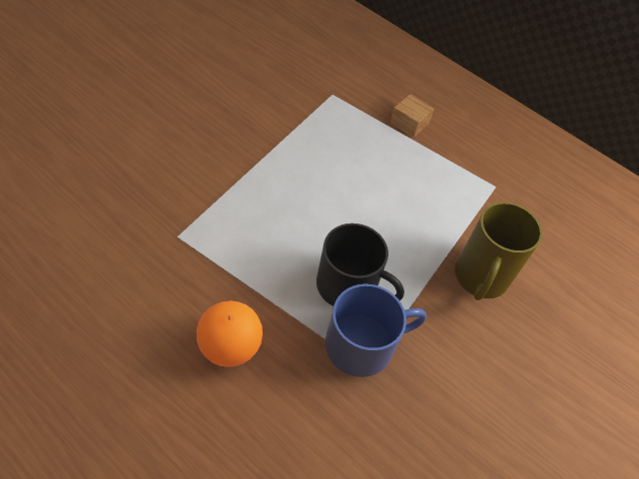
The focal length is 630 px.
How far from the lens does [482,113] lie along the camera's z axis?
3.546 ft

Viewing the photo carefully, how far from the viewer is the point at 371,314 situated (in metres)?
0.813

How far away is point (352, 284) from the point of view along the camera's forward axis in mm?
774

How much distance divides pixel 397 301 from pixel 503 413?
193 millimetres

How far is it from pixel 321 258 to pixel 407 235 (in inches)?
6.86

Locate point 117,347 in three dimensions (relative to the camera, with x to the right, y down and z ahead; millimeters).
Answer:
(-246, 132, 764)

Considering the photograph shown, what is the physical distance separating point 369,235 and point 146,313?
0.302 metres

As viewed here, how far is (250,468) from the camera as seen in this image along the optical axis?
0.701 meters

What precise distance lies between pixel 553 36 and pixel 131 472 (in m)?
1.019

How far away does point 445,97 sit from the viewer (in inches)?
43.07

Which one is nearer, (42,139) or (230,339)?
(230,339)

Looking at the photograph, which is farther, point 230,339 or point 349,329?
point 349,329

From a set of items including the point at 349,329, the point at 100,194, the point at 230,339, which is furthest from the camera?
the point at 100,194

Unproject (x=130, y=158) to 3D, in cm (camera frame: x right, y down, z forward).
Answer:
(-28.2, -12.1, 93.7)

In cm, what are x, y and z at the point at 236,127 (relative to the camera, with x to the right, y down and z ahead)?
(-13.2, -17.8, 99.7)

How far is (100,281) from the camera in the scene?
2.668 feet

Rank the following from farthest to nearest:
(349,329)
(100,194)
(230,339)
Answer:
(100,194) > (349,329) > (230,339)

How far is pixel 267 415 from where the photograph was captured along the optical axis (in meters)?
0.737

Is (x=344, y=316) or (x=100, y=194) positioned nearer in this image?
(x=344, y=316)

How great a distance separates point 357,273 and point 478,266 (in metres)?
0.160

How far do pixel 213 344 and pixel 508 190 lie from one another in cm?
53.4

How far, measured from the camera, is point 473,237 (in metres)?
0.816

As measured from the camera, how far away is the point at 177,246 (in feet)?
2.811
